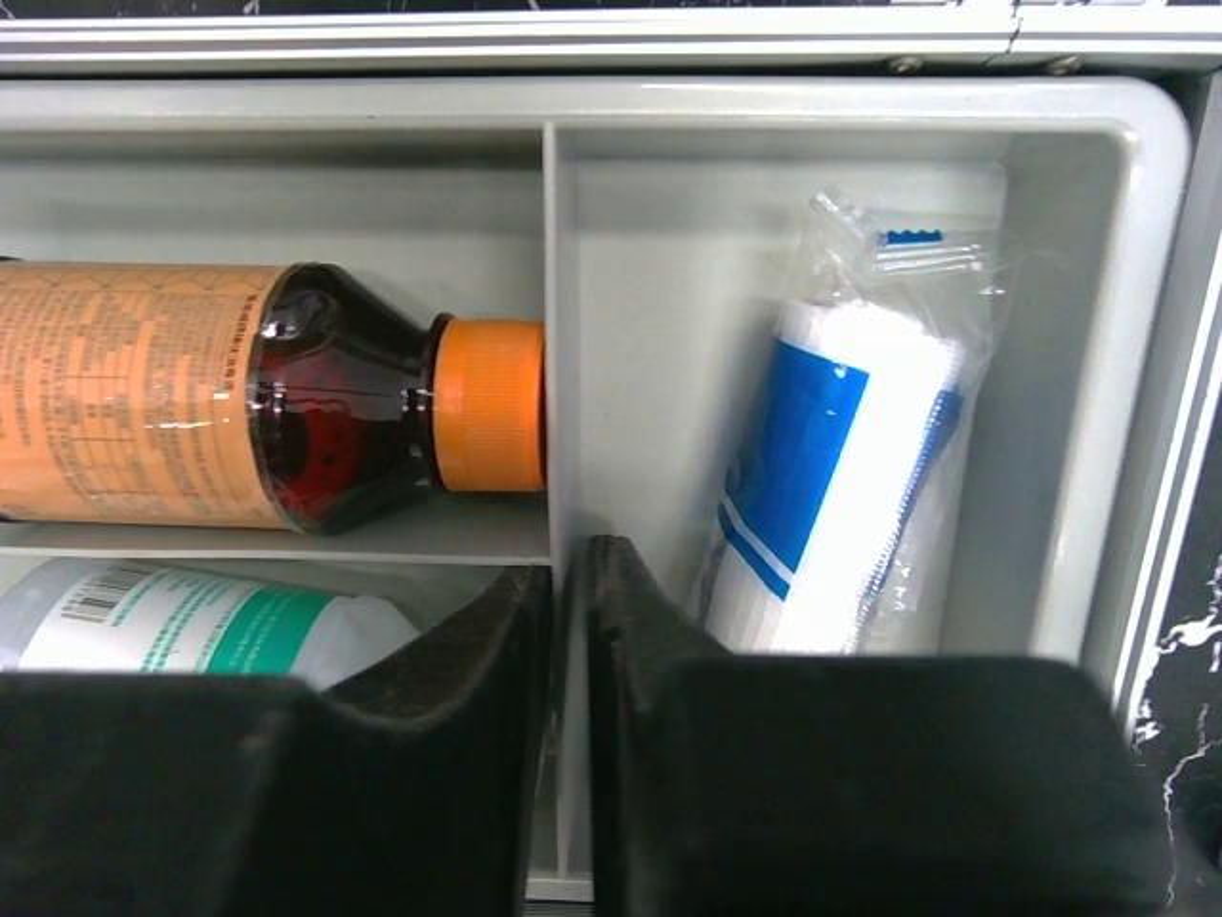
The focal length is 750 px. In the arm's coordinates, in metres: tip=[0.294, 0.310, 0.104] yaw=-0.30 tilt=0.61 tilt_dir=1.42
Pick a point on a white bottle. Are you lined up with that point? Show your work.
White bottle: pixel (73, 612)
Where the gripper would land if lowered straight down: (571, 550)
Gap right in the picture ≈ -0.084 m
Gap up in the picture ≈ -0.004 m
Picture right, in the arm's axes = (cos(yaw), sin(yaw)) = (cos(-0.30), sin(-0.30)) = (0.955, -0.296)
Picture up, in the arm's axes = (-sin(yaw), cos(yaw)) = (0.296, 0.955)
Move = gap right × picture right + gap up × picture up = -0.084 × (0.955, -0.296) + (-0.004) × (0.296, 0.955) = (-0.081, 0.021) m
Goal = tip + move = (0.294, 0.310) + (-0.081, 0.021) = (0.213, 0.331) m
Distance to move = √((-0.081)² + 0.021²) = 0.084 m
Lined up (within 0.02 m)? 0.084 ≥ 0.02, so no
